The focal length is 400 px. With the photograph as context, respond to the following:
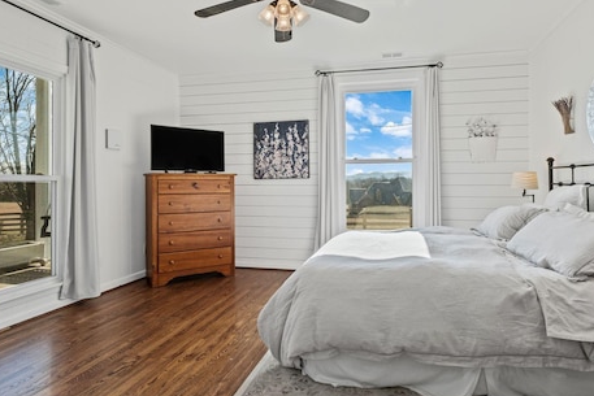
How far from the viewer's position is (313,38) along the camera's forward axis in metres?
4.10

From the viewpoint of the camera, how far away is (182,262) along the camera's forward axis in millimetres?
4698

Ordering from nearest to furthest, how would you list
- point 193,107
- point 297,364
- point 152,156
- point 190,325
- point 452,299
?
point 452,299
point 297,364
point 190,325
point 152,156
point 193,107

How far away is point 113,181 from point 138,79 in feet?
4.17

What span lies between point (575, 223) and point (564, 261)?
316 millimetres

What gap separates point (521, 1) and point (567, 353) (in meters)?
2.81

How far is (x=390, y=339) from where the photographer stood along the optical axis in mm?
2039

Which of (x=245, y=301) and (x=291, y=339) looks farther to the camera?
(x=245, y=301)

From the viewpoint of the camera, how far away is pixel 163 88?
5.30m

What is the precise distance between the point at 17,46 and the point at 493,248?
405 centimetres

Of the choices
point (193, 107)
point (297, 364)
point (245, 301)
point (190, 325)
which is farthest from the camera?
point (193, 107)

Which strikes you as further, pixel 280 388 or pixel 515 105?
pixel 515 105

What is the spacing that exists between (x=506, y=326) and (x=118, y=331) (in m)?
2.72

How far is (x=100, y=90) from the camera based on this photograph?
4.29 m

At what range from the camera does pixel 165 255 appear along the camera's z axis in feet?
15.1

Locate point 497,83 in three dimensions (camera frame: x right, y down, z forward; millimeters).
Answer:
(2323, -1325, 4461)

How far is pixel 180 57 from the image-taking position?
15.9 ft

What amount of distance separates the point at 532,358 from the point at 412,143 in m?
3.34

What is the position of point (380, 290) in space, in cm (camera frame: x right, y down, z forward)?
(44, 48, 211)

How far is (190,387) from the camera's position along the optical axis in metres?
2.32

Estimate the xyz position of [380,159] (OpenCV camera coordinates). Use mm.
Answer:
(1061, -497, 4998)

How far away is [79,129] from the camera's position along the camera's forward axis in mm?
3930

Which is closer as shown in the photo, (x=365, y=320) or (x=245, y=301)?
(x=365, y=320)
